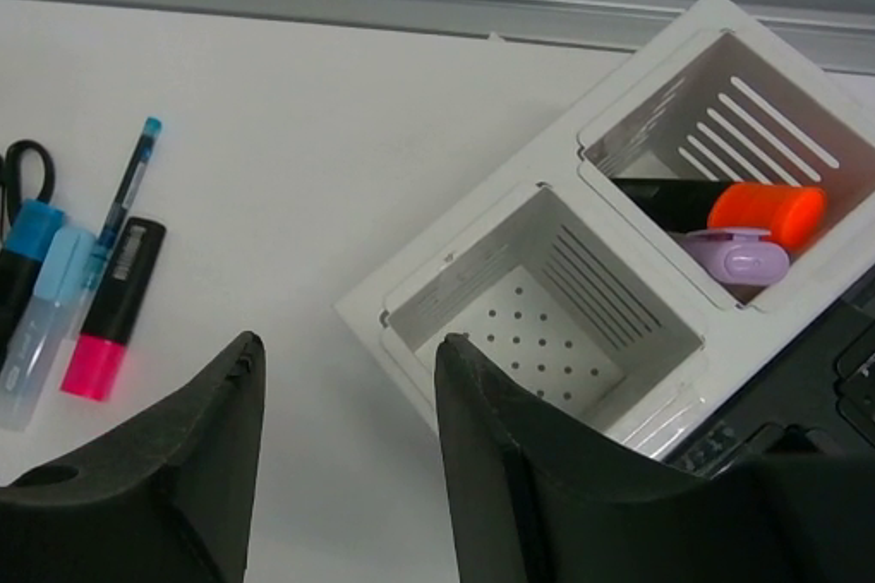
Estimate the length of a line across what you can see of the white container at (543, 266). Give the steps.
Real size ≈ 10.5 cm
Edge pixels: (539, 135), (745, 379)
Size in the image = √((745 - 539)² + (379 - 135)²) = 319 px
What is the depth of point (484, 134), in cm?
38.6
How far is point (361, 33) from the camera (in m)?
0.417
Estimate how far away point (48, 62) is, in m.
0.442
